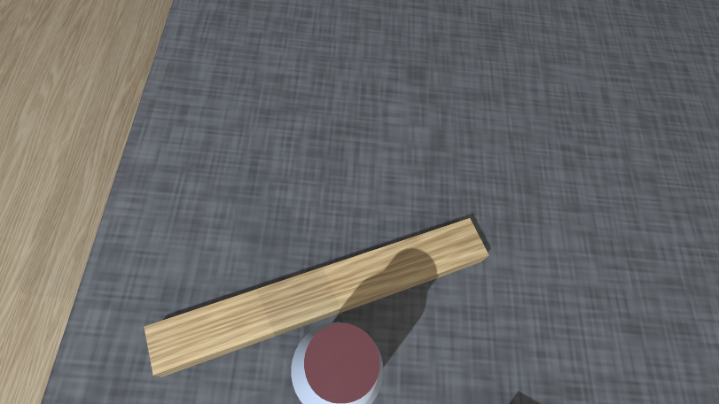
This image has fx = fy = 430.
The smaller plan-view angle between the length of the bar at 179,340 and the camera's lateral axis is 21 deg.
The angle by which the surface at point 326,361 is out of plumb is 90 deg.
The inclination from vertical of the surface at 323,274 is 90 deg.
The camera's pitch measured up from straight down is 26 deg.
